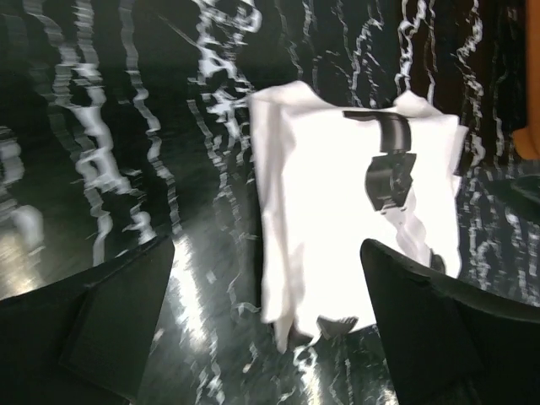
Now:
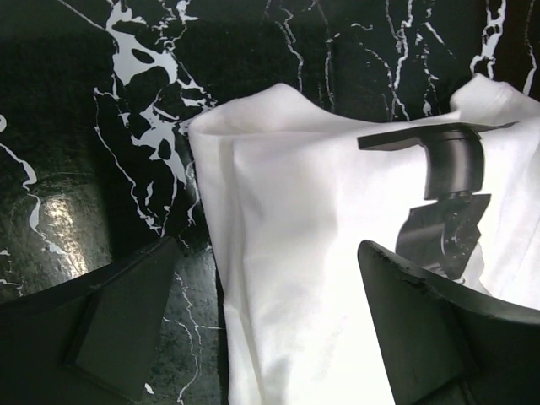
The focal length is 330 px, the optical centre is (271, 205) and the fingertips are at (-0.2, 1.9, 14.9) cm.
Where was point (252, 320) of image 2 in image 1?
[283, 216]
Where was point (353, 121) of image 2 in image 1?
[332, 106]
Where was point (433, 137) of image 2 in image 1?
[382, 117]
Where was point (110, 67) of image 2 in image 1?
[196, 67]
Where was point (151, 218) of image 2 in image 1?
[219, 157]
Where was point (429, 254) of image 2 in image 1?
[383, 188]
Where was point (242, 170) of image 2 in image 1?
[285, 121]
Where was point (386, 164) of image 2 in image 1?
[358, 126]
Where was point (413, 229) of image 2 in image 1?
[374, 171]
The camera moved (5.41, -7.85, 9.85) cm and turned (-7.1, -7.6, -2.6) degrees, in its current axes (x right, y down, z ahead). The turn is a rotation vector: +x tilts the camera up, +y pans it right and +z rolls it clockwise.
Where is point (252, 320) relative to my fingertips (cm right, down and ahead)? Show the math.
Same point in image 1: (283, 216)
Lens distortion: small
Without the rotation = (283, 216) rotated by (7.1, 7.6, 2.6) degrees = (328, 176)
Shift in y = 176 - 320 = -144 px
Pixels from centre = 176 - 205 = -29 px
Depth = (focal length * move down - pixels from centre * move ahead) / shift = (330 * (-7.85) - (-29) * 9.85) / (-144) = (-2590.5 - (-285.65)) / (-144) = -2304.85 / (-144) = 16.0 cm
Right of the camera = (x - centre x) * depth / focal length = (252 - 271) * 16.0 / 330 = -0.9 cm
Down from the camera = (y - centre y) * depth / focal length = (320 - 205) * 16.0 / 330 = 5.6 cm
From the fingertips = (right, down, depth) - fingertips = (-0.9, 5.6, 16.0) - (-0.2, 1.9, 14.9) = (-0.7, 3.7, 1.1) cm
Between the fingers? no
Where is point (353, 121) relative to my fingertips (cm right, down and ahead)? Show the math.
Same point in image 1: (332, 106)
Lens distortion: small
Without the rotation = (332, 106) rotated by (7.1, 7.6, 2.6) degrees = (389, 59)
Shift in y = 59 - 121 = -62 px
Pixels from centre = 59 - 205 = -146 px
Depth = (focal length * move down - pixels from centre * move ahead) / shift = (330 * (-7.85) - (-146) * 9.85) / (-62) = (-2590.5 - (-1438.1)) / (-62) = -1152.4 / (-62) = 18.6 cm
Right of the camera = (x - centre x) * depth / focal length = (353 - 271) * 18.6 / 330 = 4.6 cm
Down from the camera = (y - centre y) * depth / focal length = (121 - 205) * 18.6 / 330 = -4.7 cm
From the fingertips = (right, down, depth) - fingertips = (4.6, -4.7, 18.6) - (-0.2, 1.9, 14.9) = (4.8, -6.6, 3.7) cm
Between the fingers? no
